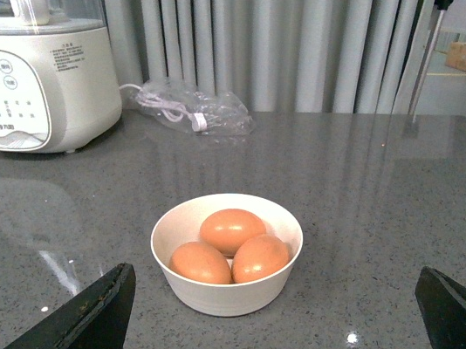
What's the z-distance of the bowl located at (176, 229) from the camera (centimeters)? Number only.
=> 29.6
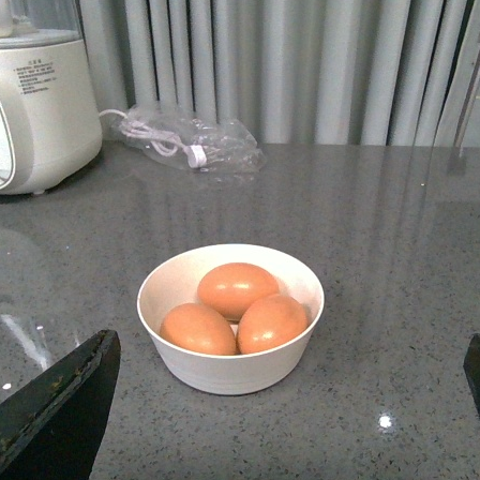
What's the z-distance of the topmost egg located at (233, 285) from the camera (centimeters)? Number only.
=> 29.3
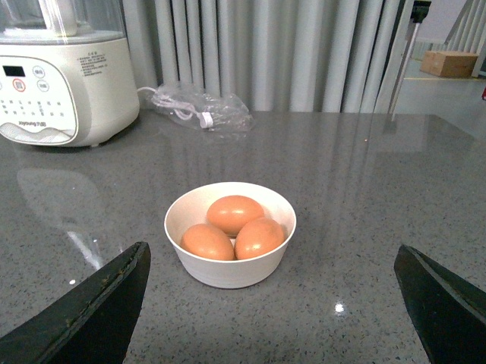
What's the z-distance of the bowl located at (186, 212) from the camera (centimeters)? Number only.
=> 29.8
